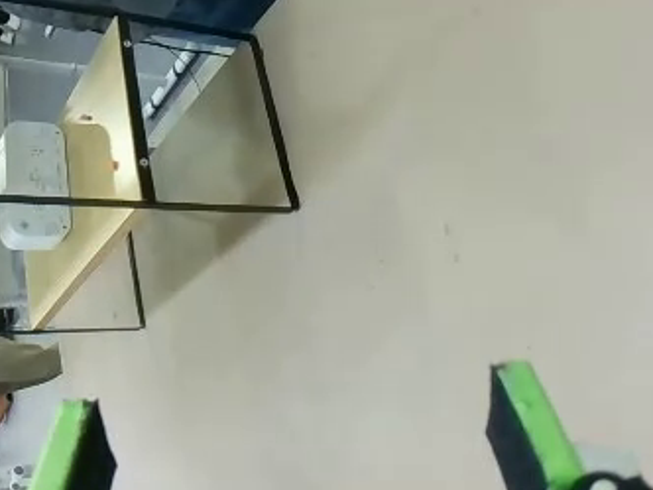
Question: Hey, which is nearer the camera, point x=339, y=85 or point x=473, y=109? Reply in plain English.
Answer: Of point x=473, y=109 and point x=339, y=85, the one nearer the lens is point x=473, y=109.

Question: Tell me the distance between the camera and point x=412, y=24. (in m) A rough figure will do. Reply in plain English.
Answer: From the lens, point x=412, y=24 is about 0.54 meters away.

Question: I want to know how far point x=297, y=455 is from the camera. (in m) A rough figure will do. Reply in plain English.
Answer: Judging by eye, point x=297, y=455 is 0.67 meters from the camera.

